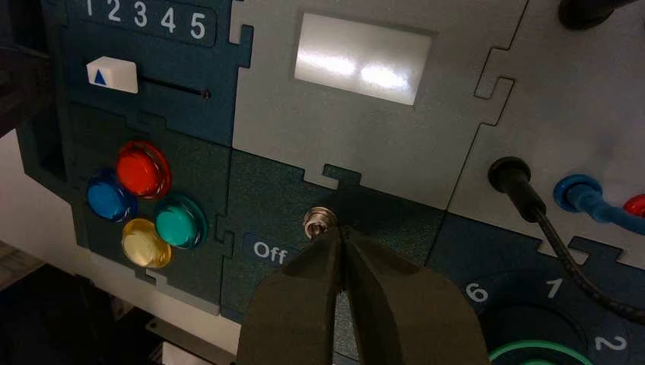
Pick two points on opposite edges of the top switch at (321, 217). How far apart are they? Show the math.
Physical size ≈ 1.5 cm
Endpoints: (304, 228), (332, 211)
Size in pixels = √((332 − 304)² + (228 − 211)²) = 33 px
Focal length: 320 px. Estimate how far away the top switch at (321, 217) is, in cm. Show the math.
Depth = focal length × physical size ÷ size in pixels = 320 × 1.5 ÷ 33 = 14.5 cm
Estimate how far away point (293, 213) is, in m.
0.154
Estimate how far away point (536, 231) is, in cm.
12.4
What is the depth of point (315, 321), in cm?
7.0
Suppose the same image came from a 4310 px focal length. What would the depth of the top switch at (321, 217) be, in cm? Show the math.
Depth = focal length × physical size ÷ size in pixels = 4310 × 1.5 ÷ 33 = 195.9 cm
